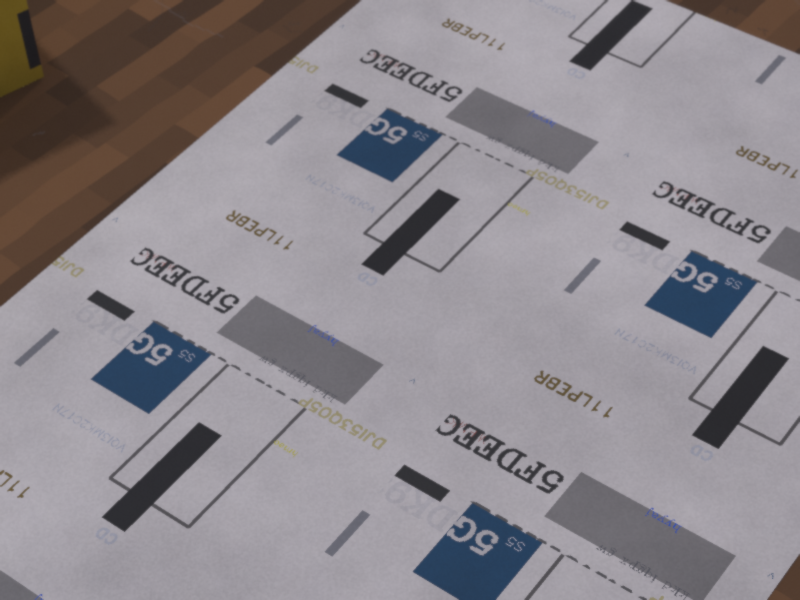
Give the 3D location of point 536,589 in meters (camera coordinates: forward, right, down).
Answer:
(0.421, 0.031, 0.067)

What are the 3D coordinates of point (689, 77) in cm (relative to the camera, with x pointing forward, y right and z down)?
(54.1, 8.6, -6.6)

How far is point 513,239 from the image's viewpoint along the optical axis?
498 mm

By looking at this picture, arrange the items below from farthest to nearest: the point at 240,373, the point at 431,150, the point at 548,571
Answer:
the point at 431,150
the point at 240,373
the point at 548,571

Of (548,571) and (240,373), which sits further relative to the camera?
(240,373)

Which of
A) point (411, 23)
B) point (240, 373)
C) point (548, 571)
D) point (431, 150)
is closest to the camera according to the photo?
point (548, 571)

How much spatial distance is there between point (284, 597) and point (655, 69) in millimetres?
210

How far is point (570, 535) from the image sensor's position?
0.43m

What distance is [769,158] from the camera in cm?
51.6

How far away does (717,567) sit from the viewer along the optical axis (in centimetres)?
42.4

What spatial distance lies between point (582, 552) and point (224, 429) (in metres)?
0.10

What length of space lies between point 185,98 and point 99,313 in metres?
0.09

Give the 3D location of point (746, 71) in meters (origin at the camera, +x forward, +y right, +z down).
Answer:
(0.542, 0.103, -0.068)

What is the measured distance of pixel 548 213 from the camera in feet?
1.66

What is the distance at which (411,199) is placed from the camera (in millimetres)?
510

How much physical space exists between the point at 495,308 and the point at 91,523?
119 mm

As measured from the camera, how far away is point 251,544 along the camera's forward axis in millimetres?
432

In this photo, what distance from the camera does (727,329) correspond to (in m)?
0.47

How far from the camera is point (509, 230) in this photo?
0.50 m

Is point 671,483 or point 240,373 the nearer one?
point 671,483

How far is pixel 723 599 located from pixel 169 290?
0.554 feet

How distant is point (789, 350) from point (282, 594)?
0.14m
